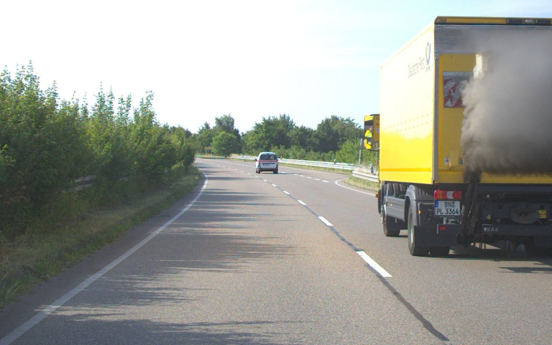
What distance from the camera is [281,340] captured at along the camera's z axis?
10.2 meters

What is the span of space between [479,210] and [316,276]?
10.4 feet

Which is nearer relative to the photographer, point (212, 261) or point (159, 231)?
point (212, 261)

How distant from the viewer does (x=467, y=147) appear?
15.4 meters

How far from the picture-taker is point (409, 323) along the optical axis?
11.5 meters

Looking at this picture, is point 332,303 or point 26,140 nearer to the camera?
point 332,303

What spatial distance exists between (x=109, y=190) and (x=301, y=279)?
1379cm

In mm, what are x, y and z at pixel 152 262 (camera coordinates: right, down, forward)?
(-1796, 1294, 17717)

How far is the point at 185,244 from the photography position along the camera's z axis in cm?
2130

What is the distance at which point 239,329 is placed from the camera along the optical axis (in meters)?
10.9

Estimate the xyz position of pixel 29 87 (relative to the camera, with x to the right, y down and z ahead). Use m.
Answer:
(-4.42, -1.52, 21.89)

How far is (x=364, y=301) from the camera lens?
13133mm

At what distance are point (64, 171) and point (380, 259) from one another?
16.7 feet

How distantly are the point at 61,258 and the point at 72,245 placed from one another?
1.72 meters

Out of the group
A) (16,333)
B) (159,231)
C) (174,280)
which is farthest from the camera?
(159,231)

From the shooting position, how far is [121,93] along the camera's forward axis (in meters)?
33.5

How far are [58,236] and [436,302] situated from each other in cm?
835

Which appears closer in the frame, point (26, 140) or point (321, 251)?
point (26, 140)

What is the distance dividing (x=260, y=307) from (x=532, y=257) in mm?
6283

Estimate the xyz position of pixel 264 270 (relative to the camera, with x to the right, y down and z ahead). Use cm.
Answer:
(-16, 132, 1666)

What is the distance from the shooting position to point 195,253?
19.3 meters

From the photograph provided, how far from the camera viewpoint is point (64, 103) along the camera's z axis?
21041mm

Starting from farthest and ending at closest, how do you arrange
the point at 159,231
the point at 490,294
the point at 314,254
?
the point at 159,231 → the point at 314,254 → the point at 490,294
